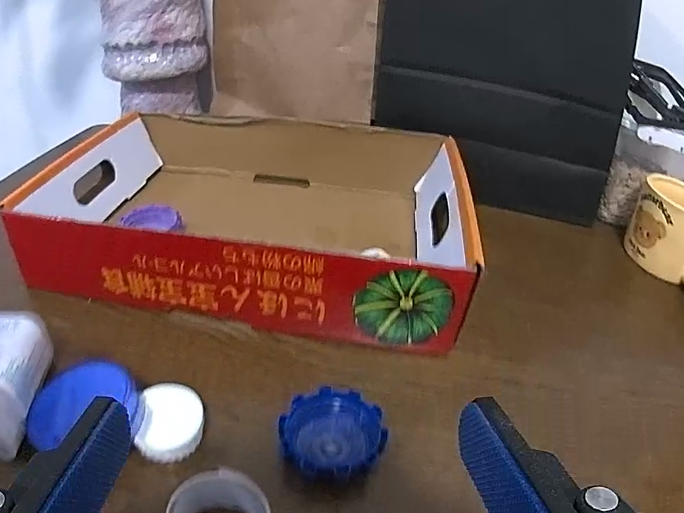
Which side of the yellow mug is the dark blue toothed cap at [332, 438] on, right or left?
1. left
2. right
-> 1
If this photo were flipped top-to-bottom, would the dark blue toothed cap at [332, 438] be to the left or right of the yellow mug?
1. right
2. left
-> 2
Which side should I shove the white cap at [170, 420] from, left or right, so it slides out of the frame across the more distant side edge?
1. left
2. right
-> 1
To put the white cap at [170, 420] at the image centre by sliding the object itself, should it move left or right?
1. left
2. right
-> 2
If the camera swivels sideways, in which direction, left or right, does the red cardboard box at [225, 277] get centred before it is lost?
1. right
2. left
-> 2
